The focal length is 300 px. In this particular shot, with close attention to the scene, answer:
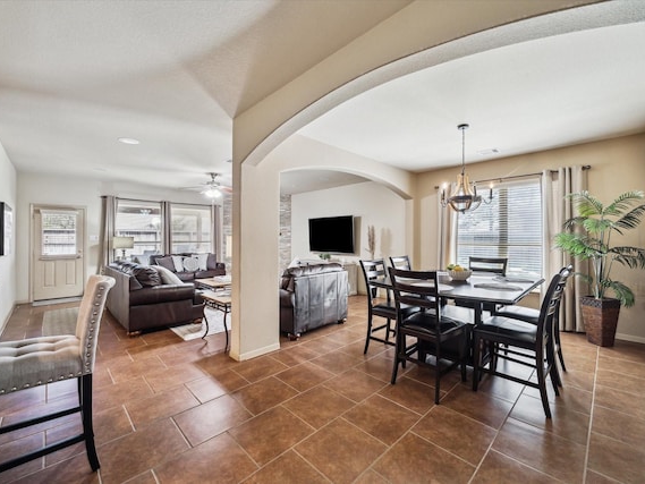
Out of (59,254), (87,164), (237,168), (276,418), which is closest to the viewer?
(276,418)

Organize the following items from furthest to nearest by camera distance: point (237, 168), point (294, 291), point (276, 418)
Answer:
1. point (294, 291)
2. point (237, 168)
3. point (276, 418)

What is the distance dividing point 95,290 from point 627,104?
4645mm

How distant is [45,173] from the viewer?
19.8ft

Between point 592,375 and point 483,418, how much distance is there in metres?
1.47

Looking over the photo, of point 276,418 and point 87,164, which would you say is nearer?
point 276,418

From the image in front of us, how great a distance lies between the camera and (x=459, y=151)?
4.32 metres

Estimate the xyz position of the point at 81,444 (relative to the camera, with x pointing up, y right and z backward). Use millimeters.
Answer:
(-1258, -1495, -1910)

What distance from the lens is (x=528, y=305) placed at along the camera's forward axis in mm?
4530

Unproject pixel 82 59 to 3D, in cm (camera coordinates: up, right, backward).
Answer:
(130, -171, -219)

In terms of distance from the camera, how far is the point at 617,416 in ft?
6.83

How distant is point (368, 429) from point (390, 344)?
1138 mm

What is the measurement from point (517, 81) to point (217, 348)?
389 cm

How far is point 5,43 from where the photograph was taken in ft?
6.52

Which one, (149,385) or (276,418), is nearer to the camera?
(276,418)

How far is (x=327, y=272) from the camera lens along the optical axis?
4187mm

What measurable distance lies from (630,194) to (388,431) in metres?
3.66

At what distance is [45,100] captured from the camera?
112 inches

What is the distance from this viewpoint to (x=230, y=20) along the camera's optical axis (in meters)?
1.77

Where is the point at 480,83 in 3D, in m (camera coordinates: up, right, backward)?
(1.31, 1.30, -2.46)

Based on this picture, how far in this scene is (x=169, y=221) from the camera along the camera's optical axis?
7.60m

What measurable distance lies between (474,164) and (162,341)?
5.28m

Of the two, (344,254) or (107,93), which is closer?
(107,93)
